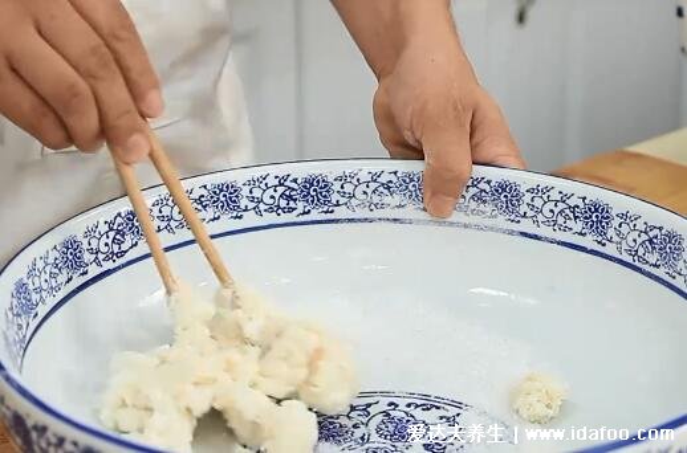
Prompt: What distance is the small dough lump at 539,398 from the camera at? Report lengths in millimeters.
Response: 1060

Prompt: What distance is the spot at pixel 524,256 from the camera at? Report lengths in millimeters.
Response: 1187

Prompt: What distance is the spot at pixel 85,33 from the camera at? Report lengths in millimeters.
Response: 1054

Prompt: What distance is the spot at pixel 438,44 from the camera at? Report lengths in millimeters.
Response: 1273

Prompt: What distance is the spot at pixel 43,174 from the camera at? Report lengths in millimeters.
Response: 1255

Prompt: How far are the spot at pixel 438,44 and the small dough lump at 539,398 from each other? Report lengths in millimeters.
Response: 323

Prompt: How far from the spot at pixel 524,256 is the spot at pixel 85,33? Report lengths in millimeters.
Response: 338

